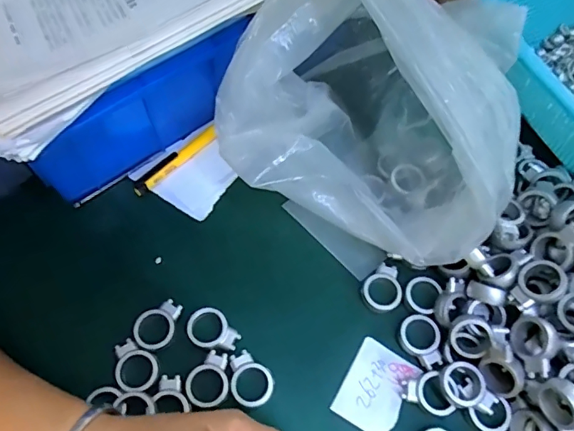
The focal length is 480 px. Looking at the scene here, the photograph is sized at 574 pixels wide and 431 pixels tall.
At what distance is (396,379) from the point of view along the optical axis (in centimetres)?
30.7

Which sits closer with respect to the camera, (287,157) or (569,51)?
(287,157)

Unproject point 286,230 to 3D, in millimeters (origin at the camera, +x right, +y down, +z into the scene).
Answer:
(0, 11, 356)

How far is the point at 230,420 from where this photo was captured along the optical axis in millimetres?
237

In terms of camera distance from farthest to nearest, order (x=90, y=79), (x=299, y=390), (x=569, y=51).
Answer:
(x=569, y=51), (x=299, y=390), (x=90, y=79)

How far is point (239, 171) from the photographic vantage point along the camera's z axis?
11.29 inches

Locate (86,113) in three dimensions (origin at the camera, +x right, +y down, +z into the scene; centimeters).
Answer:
(-11.6, -5.9, 27.8)

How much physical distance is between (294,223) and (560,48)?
28.3 centimetres

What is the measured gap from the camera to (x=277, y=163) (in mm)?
291

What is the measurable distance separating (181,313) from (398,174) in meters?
0.181

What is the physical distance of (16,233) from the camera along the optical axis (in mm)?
342

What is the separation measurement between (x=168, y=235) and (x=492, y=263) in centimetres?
22.4

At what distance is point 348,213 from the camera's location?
1.002 ft

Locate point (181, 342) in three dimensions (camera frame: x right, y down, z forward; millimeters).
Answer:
(-67, 81, 307)

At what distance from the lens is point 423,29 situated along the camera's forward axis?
22.8cm

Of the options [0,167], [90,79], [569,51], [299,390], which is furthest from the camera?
[569,51]

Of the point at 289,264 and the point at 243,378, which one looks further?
the point at 289,264

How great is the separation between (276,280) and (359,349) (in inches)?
2.88

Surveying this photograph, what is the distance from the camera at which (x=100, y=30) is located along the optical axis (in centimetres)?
29.2

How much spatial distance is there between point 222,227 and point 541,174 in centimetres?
23.1

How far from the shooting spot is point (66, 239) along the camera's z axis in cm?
34.4

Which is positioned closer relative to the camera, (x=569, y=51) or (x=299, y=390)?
(x=299, y=390)

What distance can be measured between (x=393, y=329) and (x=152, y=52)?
230 mm
